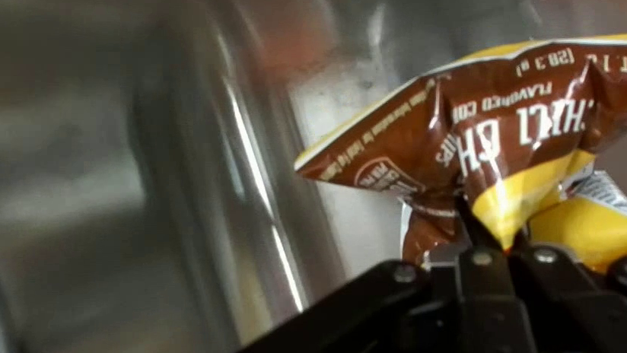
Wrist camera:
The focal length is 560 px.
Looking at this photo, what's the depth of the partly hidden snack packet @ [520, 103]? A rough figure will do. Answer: 13 cm
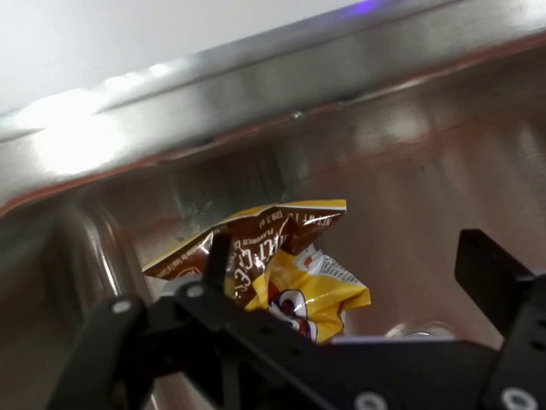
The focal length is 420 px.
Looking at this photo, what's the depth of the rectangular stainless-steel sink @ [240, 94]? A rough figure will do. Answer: 16 cm
